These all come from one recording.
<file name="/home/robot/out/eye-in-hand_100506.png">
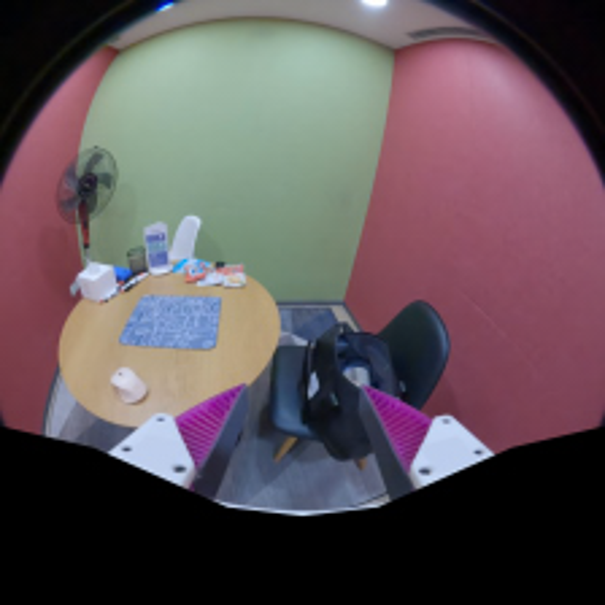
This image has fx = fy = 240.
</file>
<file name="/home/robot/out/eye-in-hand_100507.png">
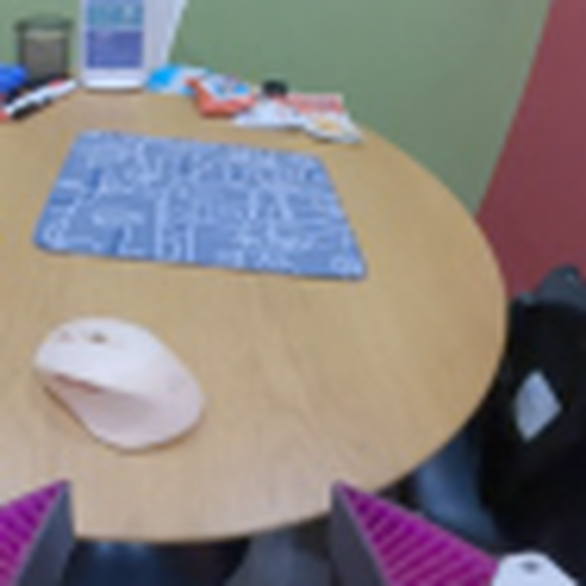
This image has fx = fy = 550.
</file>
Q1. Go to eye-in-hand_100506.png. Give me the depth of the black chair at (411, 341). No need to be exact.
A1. Approximately 798 mm.

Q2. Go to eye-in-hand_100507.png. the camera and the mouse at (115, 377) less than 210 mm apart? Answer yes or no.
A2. No.

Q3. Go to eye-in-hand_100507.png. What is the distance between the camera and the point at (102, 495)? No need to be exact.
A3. Roughly 276 mm.

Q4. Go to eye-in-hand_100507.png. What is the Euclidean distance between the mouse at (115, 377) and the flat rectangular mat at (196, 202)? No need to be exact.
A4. Just about 276 mm.

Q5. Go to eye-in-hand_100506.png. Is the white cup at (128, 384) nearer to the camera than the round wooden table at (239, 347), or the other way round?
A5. The white cup, by the look of it.

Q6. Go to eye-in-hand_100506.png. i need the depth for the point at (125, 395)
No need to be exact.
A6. Around 369 mm.

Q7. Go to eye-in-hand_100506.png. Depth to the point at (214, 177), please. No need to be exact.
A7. That's 1346 mm.

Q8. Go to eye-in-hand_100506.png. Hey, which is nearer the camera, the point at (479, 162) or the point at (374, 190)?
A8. The point at (479, 162) is in front.

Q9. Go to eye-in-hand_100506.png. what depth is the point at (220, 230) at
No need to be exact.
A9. Around 1575 mm.

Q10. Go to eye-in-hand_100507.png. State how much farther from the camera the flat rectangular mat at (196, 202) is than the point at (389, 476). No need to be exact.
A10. Approximately 197 mm.

